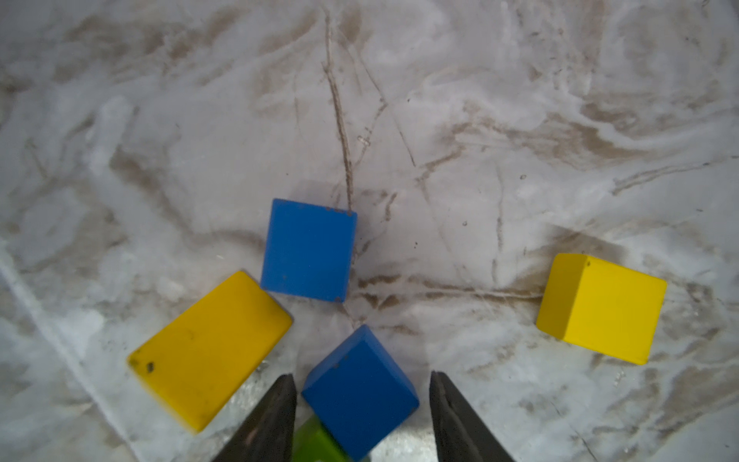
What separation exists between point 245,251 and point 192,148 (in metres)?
0.044

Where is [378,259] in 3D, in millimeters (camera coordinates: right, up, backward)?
(5, -6, -105)

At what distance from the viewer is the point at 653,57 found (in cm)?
10.6

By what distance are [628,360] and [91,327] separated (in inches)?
7.98

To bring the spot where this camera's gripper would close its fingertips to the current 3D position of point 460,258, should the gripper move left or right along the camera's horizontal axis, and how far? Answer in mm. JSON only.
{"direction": "right", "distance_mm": 39}

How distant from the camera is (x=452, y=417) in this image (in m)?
0.072

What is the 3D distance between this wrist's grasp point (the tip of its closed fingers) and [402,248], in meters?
0.052

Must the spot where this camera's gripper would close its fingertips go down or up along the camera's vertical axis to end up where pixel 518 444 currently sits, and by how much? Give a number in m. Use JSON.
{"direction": "down", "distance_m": 0.025}

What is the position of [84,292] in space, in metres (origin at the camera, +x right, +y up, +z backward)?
(-0.112, -0.018, -0.104)

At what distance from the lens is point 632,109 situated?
0.106 m

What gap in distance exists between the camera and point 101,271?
0.104m

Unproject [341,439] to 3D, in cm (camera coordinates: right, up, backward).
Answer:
(-0.9, -6.4, -9.1)

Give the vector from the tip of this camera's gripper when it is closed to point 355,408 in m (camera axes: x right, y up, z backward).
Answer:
(-0.003, -0.003, 0.003)

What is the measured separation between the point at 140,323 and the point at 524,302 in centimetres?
15.4

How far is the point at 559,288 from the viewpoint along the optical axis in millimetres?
98

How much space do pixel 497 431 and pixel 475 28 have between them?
153 millimetres

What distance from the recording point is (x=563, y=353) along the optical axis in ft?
0.347

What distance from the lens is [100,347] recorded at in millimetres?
104

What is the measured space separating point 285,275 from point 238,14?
100mm

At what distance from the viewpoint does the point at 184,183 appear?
104 millimetres

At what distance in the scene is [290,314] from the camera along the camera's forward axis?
10.5 centimetres

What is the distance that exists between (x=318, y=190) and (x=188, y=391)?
74mm
